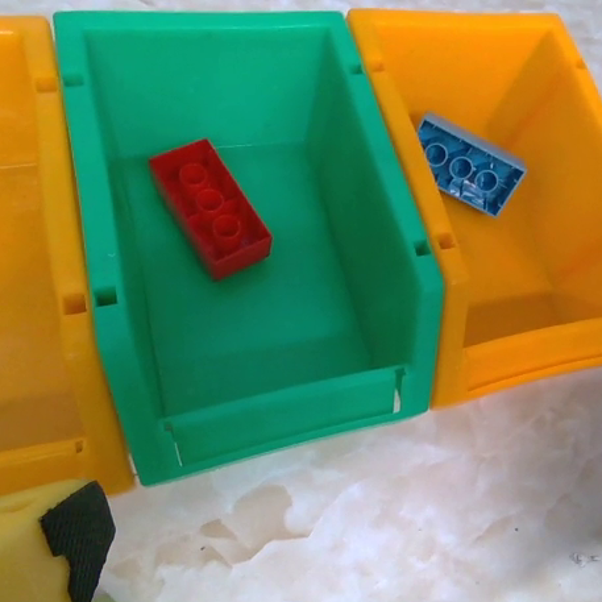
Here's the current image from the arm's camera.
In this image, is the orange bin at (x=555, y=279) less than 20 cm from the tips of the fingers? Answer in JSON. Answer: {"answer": false}
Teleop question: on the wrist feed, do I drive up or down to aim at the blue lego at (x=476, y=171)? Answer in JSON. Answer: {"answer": "up"}
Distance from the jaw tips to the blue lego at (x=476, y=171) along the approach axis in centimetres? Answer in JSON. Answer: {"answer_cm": 22.8}
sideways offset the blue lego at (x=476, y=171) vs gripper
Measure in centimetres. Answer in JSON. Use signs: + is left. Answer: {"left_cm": -6.4}
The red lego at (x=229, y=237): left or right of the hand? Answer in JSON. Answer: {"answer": "left"}
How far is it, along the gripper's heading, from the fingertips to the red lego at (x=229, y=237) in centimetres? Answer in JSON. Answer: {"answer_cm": 16.2}
